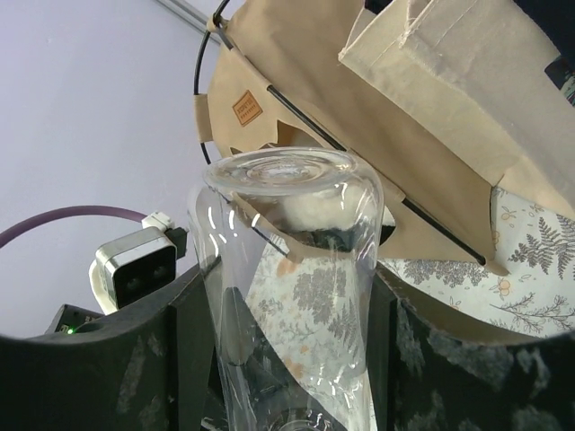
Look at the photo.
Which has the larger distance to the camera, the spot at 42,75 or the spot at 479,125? the spot at 42,75
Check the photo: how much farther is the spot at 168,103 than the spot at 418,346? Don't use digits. seventy-two centimetres
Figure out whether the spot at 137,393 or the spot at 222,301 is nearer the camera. the spot at 137,393
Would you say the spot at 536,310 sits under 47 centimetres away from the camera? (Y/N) Y
